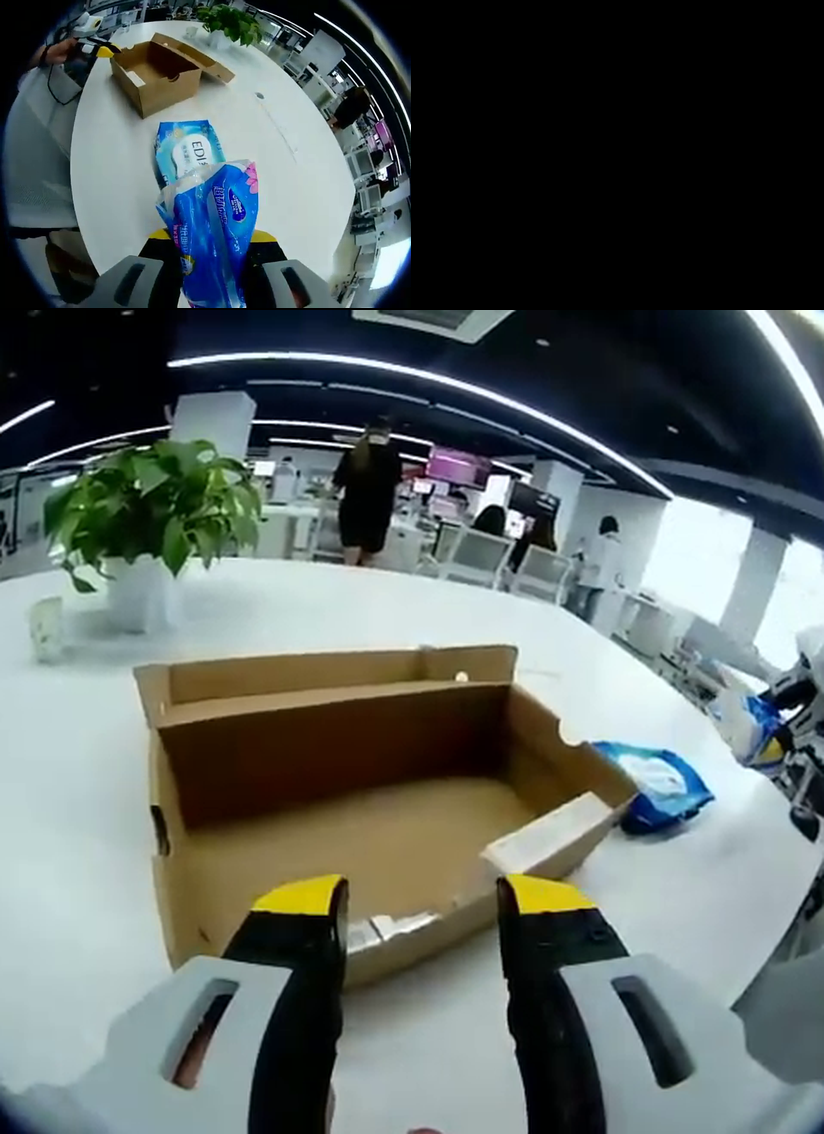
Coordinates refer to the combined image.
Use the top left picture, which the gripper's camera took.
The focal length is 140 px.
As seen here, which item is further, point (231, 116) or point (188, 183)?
point (231, 116)

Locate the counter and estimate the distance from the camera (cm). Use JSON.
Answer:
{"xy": [116, 161], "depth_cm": 21.5}

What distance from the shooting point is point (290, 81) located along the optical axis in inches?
26.57

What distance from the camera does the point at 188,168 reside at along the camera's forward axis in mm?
216

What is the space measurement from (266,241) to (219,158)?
0.589ft

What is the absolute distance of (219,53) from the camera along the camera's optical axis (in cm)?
52.3

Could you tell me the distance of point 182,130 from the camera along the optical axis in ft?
0.776

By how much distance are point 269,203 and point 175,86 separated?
33.1 centimetres

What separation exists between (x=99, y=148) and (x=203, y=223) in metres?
0.276

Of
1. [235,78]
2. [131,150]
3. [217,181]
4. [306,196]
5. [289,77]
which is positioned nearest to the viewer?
[217,181]

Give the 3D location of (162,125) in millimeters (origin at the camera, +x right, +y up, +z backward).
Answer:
(-86, 67, -219)

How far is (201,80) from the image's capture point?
376 millimetres

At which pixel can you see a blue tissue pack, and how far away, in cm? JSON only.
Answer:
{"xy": [212, 224], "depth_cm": 7.3}

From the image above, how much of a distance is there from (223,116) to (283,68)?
3.273m

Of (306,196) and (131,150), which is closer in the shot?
(131,150)

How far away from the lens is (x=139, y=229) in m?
0.186

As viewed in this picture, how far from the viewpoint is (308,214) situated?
0.299 m

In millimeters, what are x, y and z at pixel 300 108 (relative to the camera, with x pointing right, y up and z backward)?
(442, 281, -530)

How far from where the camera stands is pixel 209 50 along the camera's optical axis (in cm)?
50.9
